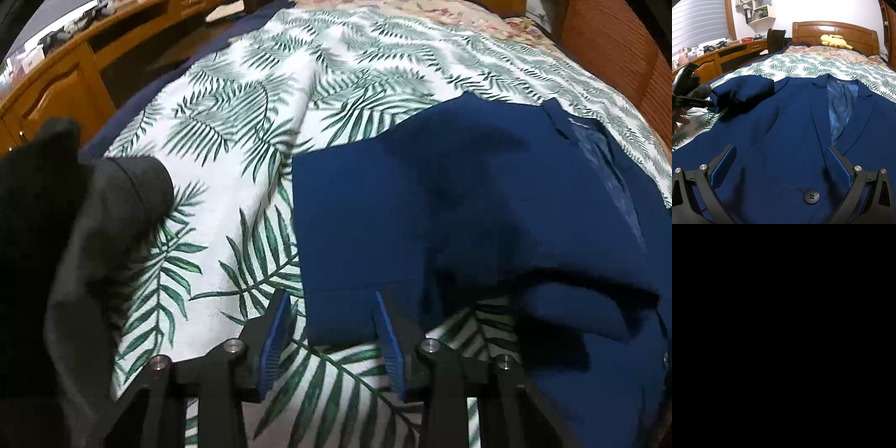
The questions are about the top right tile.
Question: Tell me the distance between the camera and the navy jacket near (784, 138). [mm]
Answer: 164

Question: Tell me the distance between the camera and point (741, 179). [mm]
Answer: 106

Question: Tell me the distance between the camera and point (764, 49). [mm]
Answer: 1595

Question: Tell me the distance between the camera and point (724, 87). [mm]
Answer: 212

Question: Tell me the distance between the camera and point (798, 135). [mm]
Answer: 170

